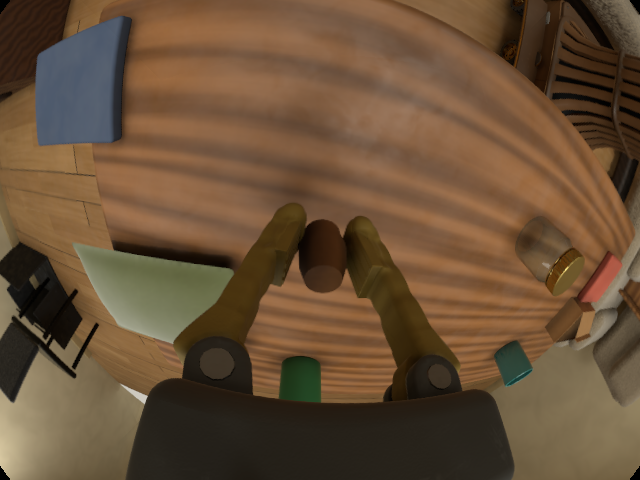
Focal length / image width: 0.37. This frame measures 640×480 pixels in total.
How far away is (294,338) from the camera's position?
0.343 meters

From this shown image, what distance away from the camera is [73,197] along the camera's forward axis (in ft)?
2.094

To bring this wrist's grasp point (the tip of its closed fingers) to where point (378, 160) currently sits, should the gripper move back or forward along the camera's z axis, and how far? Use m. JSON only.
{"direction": "forward", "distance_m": 0.059}

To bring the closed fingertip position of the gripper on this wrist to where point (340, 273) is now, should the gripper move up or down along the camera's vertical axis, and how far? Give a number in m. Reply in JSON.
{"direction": "down", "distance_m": 0.020}

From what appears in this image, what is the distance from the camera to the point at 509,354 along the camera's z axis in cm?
39.7

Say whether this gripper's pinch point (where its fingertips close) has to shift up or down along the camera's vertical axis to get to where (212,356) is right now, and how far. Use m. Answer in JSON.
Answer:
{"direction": "down", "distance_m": 0.034}

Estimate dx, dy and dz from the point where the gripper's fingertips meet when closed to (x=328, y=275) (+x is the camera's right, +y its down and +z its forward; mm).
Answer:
(2, 21, -29)

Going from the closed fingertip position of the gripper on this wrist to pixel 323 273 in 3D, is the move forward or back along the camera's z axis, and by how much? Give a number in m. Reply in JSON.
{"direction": "back", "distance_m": 0.029}

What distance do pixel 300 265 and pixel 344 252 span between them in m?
0.023

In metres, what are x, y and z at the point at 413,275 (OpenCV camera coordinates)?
(0.114, 0.043, 0.272)

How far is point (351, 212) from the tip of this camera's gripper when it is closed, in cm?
9.5

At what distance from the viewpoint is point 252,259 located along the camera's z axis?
0.089 metres

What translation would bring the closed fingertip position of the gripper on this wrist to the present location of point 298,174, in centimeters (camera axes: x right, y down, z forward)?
(-2.1, -5.3, 6.6)

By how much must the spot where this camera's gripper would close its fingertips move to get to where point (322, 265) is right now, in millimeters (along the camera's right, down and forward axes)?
(-1, 16, -32)

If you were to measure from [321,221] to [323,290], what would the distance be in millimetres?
40

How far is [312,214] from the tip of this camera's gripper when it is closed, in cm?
9.1

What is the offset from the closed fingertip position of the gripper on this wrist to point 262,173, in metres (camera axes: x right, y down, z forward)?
(-0.053, -0.055, 0.064)

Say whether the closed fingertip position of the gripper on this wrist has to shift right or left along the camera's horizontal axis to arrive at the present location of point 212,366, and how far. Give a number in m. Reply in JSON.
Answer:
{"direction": "left", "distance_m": 0.029}

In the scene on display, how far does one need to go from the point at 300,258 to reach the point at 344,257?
21mm

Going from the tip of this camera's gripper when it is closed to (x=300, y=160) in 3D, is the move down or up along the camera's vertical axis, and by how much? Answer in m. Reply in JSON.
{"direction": "up", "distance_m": 0.064}
